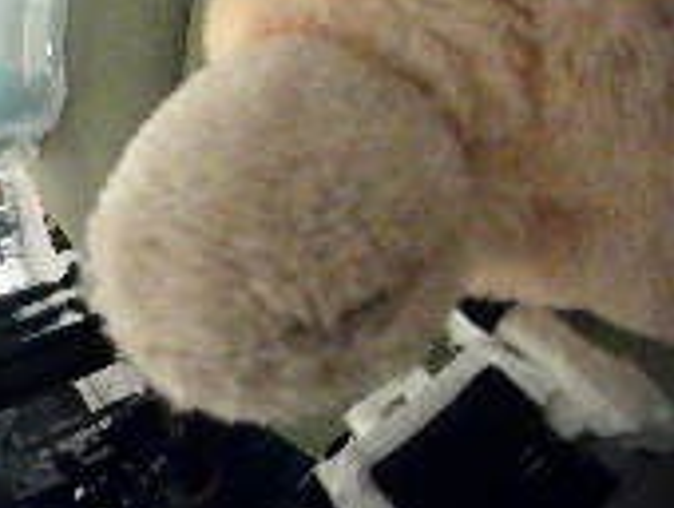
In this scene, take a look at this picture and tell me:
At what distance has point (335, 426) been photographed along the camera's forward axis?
0.162m

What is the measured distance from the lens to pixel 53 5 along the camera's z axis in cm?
12.6

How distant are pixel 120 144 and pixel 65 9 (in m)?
0.172

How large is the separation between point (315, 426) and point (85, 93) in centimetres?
31.0

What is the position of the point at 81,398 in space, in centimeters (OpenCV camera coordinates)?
(-258.9, 176.6, 241.5)

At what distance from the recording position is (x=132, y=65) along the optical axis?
0.137 metres

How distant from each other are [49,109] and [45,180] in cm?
22.4

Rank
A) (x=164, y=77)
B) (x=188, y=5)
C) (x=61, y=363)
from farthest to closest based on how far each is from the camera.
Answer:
(x=61, y=363) > (x=164, y=77) > (x=188, y=5)

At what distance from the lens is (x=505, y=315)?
96 millimetres

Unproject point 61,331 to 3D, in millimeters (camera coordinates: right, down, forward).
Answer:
(-298, 109, 253)

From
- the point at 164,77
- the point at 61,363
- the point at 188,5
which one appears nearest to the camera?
the point at 188,5

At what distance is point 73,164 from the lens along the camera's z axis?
0.224m

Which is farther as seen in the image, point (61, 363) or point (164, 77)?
point (61, 363)

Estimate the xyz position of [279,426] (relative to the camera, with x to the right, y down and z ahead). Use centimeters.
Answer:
(-3.4, 11.6, 18.8)

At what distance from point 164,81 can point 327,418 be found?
0.210m

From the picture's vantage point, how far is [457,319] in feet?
0.341

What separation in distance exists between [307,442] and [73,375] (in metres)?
0.268

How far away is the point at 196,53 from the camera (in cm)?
11.4

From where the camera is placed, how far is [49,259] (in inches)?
84.38

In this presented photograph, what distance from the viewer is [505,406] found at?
4.31 inches

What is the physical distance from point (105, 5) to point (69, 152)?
6.43 inches
